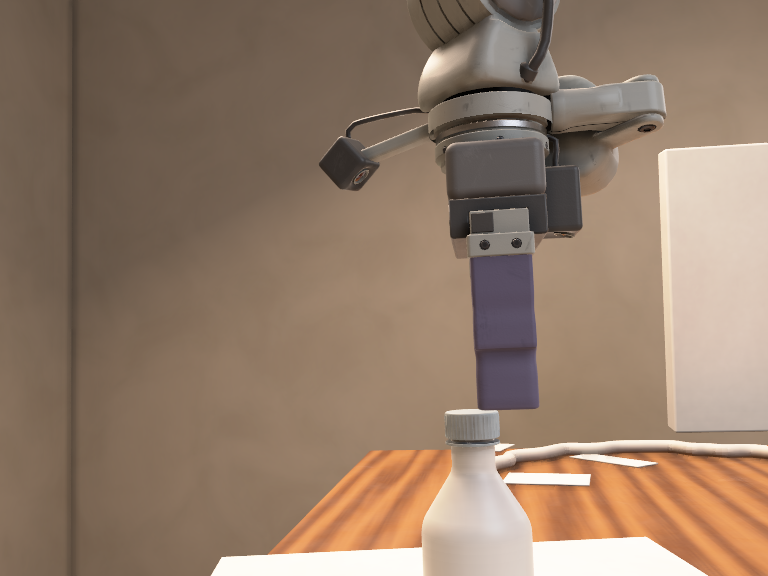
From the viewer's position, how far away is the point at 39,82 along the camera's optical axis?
9.316 feet

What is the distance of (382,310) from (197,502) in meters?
1.064

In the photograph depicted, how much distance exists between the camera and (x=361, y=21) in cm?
293.2

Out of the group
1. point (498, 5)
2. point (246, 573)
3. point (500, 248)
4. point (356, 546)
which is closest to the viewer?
point (500, 248)

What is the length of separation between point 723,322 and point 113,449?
2377 millimetres

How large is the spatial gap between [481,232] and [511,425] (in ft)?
8.171

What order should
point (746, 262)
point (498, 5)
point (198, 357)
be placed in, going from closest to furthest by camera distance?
1. point (498, 5)
2. point (746, 262)
3. point (198, 357)

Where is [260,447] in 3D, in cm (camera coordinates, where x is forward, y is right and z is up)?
(285.1, -48.9, -63.2)

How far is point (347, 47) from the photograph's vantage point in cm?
293.1

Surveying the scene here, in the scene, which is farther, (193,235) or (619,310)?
(193,235)

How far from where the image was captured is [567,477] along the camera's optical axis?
103.6 cm

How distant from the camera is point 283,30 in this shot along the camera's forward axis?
117.00 inches

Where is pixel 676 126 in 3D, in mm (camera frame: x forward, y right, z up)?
(2740, 1114, 615)

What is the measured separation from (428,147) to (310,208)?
0.531 m

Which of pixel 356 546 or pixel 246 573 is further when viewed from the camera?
pixel 356 546

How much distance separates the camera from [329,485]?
2.805m

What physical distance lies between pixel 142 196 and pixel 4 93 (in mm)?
624

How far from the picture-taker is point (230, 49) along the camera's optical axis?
299.5 cm

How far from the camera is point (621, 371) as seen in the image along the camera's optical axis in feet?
8.850

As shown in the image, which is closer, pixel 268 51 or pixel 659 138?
pixel 659 138

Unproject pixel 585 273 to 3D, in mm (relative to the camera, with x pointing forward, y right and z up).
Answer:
(2742, 768, 55)

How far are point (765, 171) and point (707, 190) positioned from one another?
0.120 meters

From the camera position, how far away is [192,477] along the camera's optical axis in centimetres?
287.7
